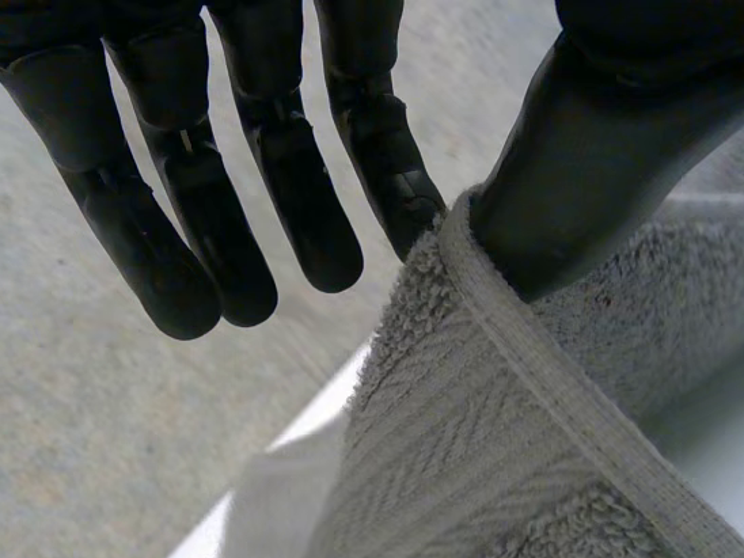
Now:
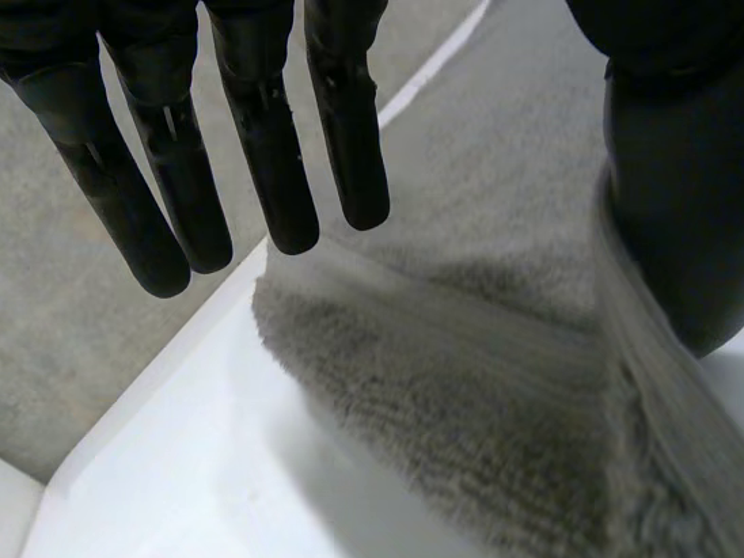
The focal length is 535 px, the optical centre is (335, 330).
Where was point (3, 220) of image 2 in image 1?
out of view
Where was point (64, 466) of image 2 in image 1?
out of view
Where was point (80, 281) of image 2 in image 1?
[19, 552]
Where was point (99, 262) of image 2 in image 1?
[44, 529]
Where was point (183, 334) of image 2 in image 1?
out of view
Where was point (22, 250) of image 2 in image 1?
out of view
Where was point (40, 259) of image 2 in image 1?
out of view
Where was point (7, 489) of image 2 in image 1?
out of view
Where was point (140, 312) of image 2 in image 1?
out of view
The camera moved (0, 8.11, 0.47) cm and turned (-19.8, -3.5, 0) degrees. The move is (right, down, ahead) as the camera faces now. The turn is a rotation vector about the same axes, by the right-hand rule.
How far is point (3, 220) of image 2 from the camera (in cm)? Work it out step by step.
In image 1: out of view, so can't triangulate
Depth by eye: about 54.9 cm
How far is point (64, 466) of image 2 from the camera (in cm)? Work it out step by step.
In image 1: out of view, so can't triangulate
Depth by eye: about 58.5 cm
